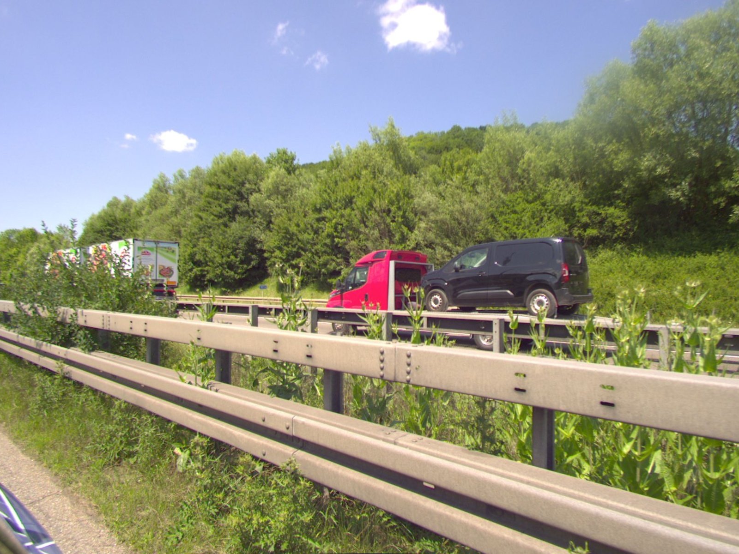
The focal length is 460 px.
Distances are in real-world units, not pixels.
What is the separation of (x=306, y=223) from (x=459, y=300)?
77.5ft

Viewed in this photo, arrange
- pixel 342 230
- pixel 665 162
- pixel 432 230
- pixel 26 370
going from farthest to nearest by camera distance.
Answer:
pixel 342 230
pixel 432 230
pixel 665 162
pixel 26 370

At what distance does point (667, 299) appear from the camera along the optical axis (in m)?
2.22

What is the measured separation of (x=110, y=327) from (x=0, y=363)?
12.8ft

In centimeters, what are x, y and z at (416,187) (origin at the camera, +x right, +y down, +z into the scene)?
(299, -557, 2939)

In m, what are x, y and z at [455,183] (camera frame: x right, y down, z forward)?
(5.31, -5.65, 28.43)

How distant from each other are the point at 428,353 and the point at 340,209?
23838 millimetres

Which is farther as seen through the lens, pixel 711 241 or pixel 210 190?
pixel 210 190

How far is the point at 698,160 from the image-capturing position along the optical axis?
70.9 ft

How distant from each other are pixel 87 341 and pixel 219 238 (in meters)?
41.2

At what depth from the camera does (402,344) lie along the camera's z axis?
1210cm

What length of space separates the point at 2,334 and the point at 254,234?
3612 centimetres

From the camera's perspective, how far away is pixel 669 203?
23.1 m

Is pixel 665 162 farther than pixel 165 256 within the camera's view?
No

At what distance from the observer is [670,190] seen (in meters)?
20.1

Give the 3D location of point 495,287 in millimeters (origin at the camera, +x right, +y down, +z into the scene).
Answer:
(3061, 261, 11201)

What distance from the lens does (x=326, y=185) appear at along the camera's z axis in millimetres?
35226

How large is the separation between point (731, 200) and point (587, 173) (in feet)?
23.9

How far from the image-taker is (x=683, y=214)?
76.4 ft

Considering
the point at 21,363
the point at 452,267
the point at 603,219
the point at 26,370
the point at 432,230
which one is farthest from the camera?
the point at 432,230

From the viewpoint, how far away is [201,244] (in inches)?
1748

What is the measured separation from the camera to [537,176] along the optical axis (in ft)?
94.0

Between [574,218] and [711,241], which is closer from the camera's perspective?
[711,241]
